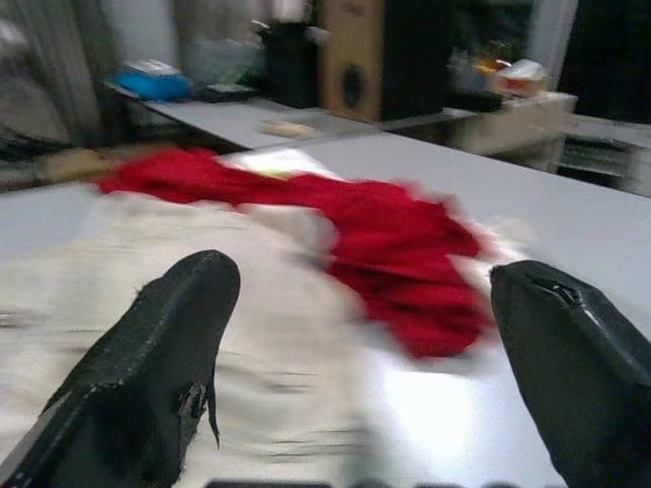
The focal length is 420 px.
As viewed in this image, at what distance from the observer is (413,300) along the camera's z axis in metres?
0.302

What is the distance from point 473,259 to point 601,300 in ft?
0.968

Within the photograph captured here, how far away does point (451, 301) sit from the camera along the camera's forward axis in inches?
11.64

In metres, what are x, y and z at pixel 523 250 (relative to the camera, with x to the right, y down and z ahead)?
(0.206, 0.004, 0.431)

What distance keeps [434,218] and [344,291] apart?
108 mm

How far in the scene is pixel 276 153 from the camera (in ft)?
2.413

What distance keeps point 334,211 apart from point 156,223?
0.151 metres

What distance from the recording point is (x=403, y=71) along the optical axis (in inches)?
37.13

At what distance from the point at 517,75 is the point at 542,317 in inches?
53.86

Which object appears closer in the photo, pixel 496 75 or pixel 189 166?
pixel 189 166

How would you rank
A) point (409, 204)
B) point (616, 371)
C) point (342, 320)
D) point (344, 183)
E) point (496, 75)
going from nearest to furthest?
point (616, 371) < point (342, 320) < point (409, 204) < point (344, 183) < point (496, 75)

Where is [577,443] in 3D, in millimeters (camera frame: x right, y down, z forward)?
(42, 33, 69)

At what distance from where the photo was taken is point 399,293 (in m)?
0.311

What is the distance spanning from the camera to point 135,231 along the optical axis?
311 millimetres

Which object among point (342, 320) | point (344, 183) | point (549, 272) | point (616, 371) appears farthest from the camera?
point (344, 183)

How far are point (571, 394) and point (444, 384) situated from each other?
0.677 ft

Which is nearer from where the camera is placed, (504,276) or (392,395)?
(504,276)

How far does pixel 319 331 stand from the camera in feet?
0.769

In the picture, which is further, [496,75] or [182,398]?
[496,75]

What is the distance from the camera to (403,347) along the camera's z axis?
293 mm

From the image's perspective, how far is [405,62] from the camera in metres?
0.934

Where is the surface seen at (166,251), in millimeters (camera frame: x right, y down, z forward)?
(-113, 4, 290)

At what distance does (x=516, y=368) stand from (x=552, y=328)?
1.9 cm
